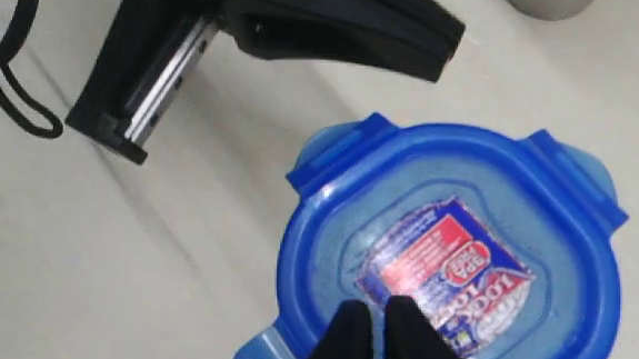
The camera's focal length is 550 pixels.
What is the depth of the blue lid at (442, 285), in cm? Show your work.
Real size ≈ 8.4 cm
Edges: (277, 270), (620, 303)
Apparent size = √((620 - 277)² + (303 - 270)²) = 345 px
Depth = focal length × real size / apparent size = 550 × 8.4 / 345 = 13.4 cm
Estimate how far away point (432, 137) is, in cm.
14.5
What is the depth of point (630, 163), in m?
0.310
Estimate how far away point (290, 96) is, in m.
0.336
